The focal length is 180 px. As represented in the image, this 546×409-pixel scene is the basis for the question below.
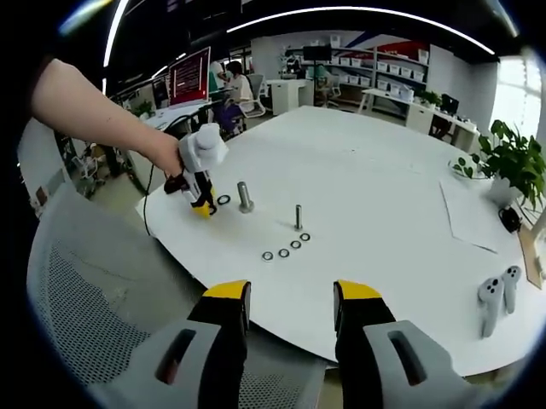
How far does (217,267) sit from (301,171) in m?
0.332

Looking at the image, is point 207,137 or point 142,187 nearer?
point 207,137

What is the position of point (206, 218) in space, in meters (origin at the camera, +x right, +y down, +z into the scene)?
(-0.177, 0.035, 0.379)

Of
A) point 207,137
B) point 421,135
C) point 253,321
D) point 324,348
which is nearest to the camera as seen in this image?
point 324,348

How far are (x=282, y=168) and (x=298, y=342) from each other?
1.428ft

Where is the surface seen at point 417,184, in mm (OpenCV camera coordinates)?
(399, -56, 436)

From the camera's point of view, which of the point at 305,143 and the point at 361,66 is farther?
the point at 361,66

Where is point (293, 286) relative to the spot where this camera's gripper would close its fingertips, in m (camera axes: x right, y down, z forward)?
(0.001, 0.076, 0.132)

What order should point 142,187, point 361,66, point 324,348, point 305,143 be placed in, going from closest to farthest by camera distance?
point 324,348, point 305,143, point 142,187, point 361,66

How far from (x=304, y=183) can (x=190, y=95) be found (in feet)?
2.093

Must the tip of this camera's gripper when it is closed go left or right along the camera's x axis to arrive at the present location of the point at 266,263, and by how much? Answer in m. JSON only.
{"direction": "left", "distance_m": 0.043}

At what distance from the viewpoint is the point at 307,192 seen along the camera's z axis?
0.429 meters

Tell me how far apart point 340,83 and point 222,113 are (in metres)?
4.086

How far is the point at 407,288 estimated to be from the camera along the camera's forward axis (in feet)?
0.753

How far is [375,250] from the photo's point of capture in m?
0.296

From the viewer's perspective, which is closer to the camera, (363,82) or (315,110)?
(315,110)

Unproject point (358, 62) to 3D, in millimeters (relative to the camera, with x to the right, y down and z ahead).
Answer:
(2069, -3974, 3613)

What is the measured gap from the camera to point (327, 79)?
347.6 cm

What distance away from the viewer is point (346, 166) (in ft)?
1.670

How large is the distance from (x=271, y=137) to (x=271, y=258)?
0.540 metres

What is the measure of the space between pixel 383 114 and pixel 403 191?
4734mm

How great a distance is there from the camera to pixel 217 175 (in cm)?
51.2

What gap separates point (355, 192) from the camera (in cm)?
42.1

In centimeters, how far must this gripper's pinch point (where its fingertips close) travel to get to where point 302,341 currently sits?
15.1

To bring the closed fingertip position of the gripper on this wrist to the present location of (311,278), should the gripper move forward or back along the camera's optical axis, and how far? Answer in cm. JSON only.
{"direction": "forward", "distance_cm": 14.1}

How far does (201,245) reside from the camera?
32.4 cm

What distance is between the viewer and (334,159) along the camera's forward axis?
54.1 centimetres
